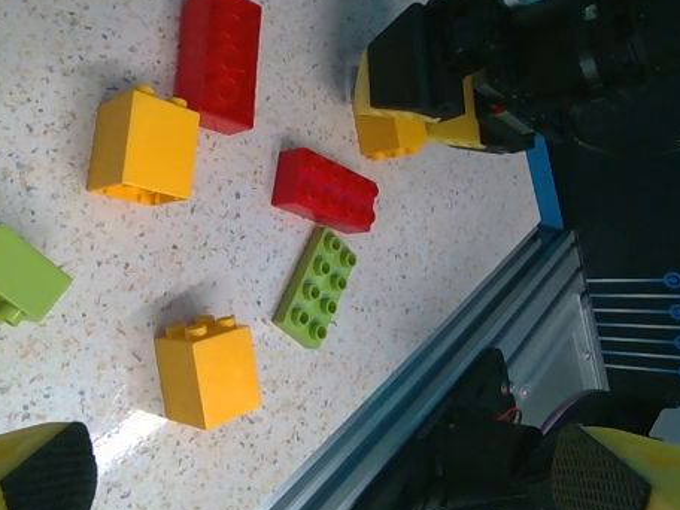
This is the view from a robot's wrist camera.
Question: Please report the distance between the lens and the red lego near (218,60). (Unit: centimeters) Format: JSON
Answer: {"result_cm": 27.0}

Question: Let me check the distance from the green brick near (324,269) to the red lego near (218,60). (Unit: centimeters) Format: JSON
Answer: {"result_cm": 12.8}

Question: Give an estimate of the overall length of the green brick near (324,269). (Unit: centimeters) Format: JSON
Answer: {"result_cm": 6.4}

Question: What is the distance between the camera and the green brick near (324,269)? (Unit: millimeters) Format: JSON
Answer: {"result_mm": 331}

